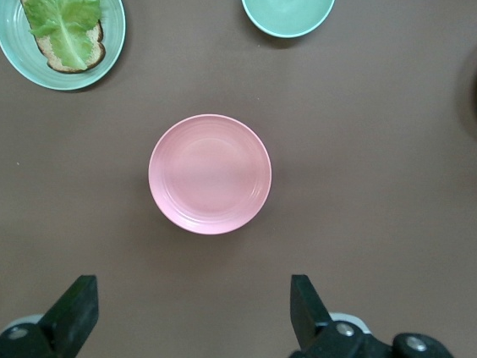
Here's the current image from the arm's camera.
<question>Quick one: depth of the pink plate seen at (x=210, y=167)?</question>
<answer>approximately 55.0 cm</answer>
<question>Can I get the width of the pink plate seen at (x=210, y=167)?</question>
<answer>approximately 19.5 cm</answer>
